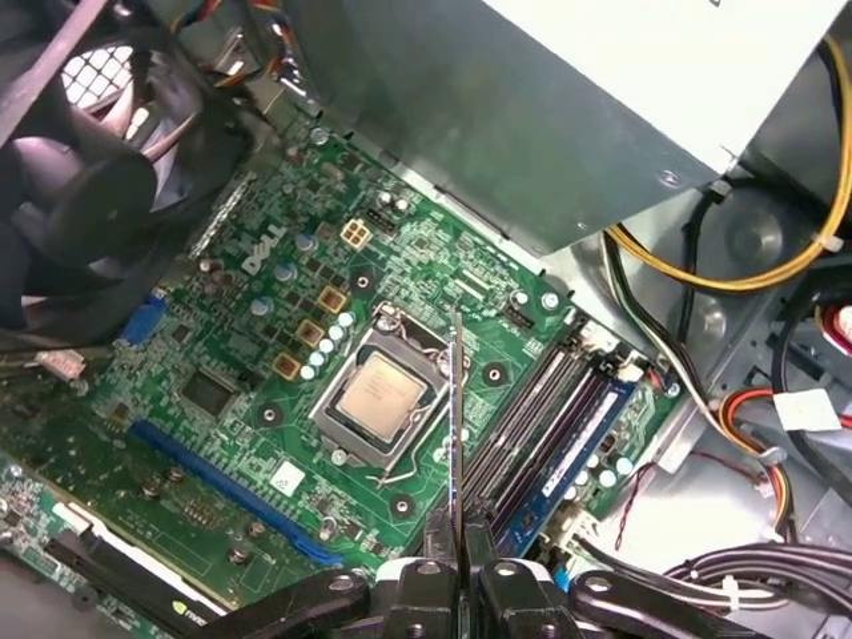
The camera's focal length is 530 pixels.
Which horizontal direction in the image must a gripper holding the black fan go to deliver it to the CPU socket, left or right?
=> Right.
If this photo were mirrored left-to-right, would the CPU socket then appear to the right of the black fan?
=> No.
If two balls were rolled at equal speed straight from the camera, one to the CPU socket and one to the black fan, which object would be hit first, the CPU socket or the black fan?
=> The black fan.
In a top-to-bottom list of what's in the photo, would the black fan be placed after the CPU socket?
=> No.
